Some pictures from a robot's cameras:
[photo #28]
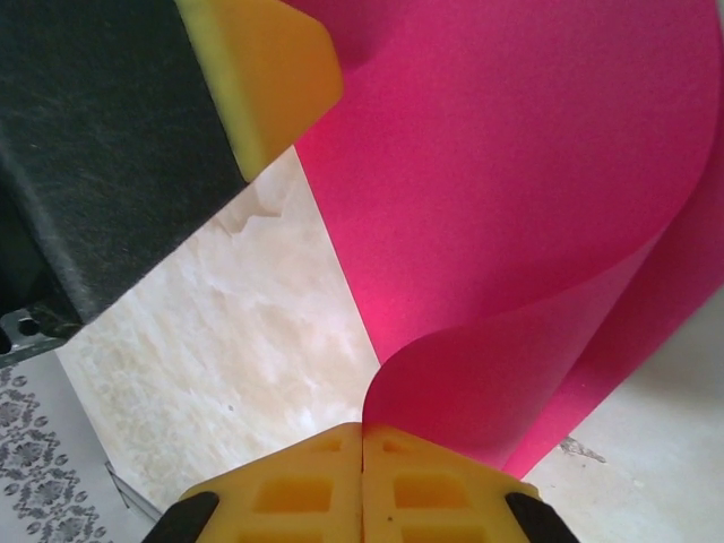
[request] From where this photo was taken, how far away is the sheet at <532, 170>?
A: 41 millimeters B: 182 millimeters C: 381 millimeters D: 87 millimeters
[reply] D
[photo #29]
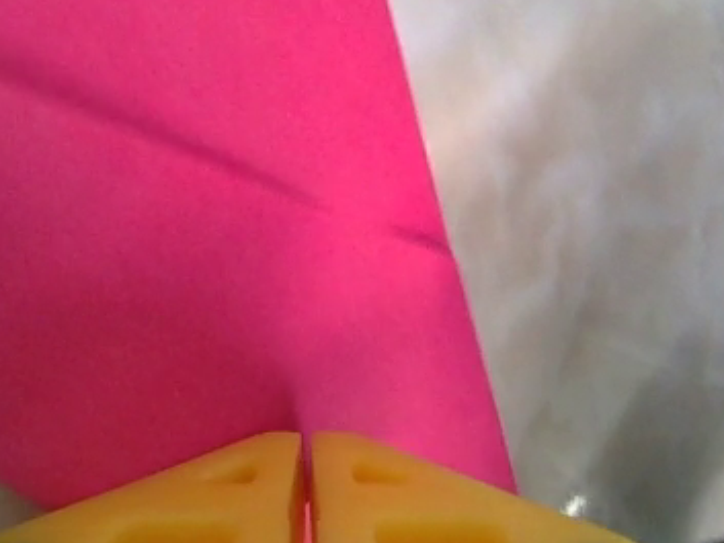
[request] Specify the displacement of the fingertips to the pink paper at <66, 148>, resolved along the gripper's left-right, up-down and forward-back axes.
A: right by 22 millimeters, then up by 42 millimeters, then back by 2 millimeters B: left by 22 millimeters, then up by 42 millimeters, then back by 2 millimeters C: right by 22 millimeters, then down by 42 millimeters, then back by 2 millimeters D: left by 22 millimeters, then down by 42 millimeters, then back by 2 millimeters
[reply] B
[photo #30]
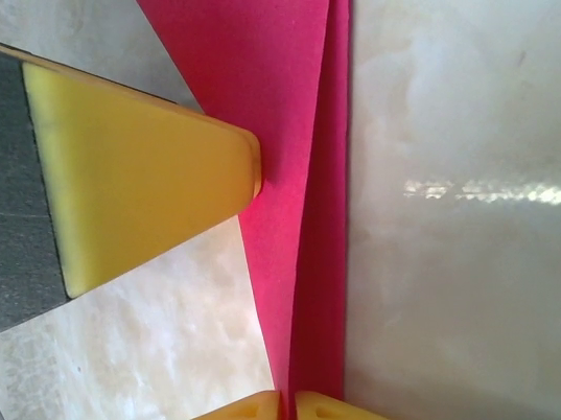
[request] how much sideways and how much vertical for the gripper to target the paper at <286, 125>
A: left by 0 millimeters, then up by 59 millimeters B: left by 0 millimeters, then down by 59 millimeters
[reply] A
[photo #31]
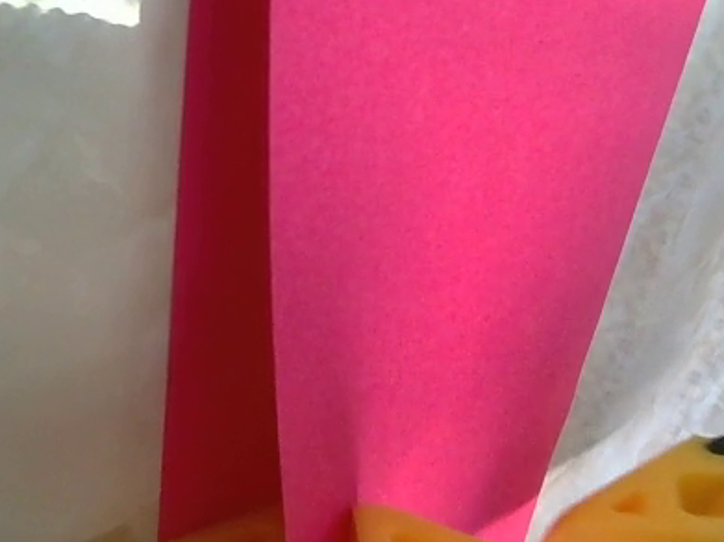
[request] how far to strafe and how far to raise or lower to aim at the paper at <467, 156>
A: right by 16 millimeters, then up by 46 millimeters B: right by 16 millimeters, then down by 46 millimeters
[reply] A
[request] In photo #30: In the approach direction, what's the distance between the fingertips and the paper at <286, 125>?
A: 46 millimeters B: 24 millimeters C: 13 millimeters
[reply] B
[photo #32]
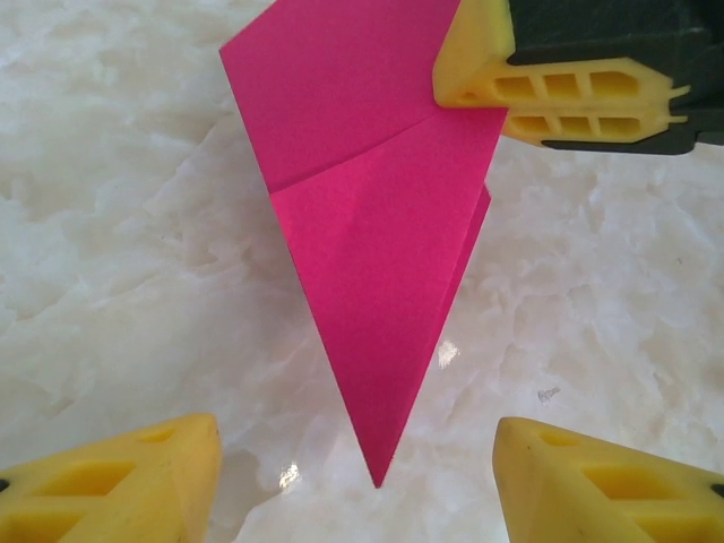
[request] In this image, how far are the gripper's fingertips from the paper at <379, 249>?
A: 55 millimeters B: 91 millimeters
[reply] A
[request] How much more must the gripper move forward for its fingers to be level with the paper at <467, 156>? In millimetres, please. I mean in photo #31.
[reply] 17 millimeters
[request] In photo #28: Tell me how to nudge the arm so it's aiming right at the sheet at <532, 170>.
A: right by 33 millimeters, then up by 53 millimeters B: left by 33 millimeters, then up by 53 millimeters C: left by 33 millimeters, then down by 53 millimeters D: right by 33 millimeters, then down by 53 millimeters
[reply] A
